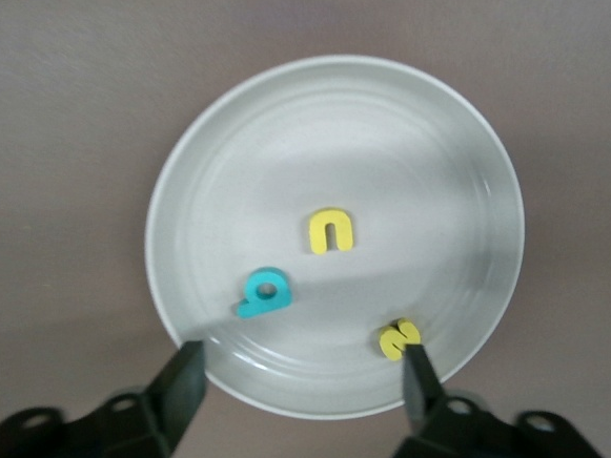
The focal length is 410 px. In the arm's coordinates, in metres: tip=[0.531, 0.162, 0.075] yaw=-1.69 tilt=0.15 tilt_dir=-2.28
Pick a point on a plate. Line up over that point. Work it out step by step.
Plate: at (365, 138)
Going straight down, the gripper lands at: (298, 289)
Error right in the image ≈ 0.038 m
Error up in the image ≈ 0.086 m
Image right, in the arm's axes = (cos(yaw), sin(yaw)) = (cos(-1.69), sin(-1.69)) = (-0.119, -0.993)
Image up, in the arm's axes = (-sin(yaw), cos(yaw)) = (0.993, -0.119)
Move = error right · image right + error up · image up = 0.038 · (-0.119, -0.993) + 0.086 · (0.993, -0.119) = (0.081, -0.048) m
New position = tip + move = (0.531, 0.162) + (0.081, -0.048) = (0.612, 0.114) m
Length of the move = √(0.081² + (-0.048)²) = 0.094 m
Lined up before moving (within 0.02 m)? 0.094 ≥ 0.02, so no
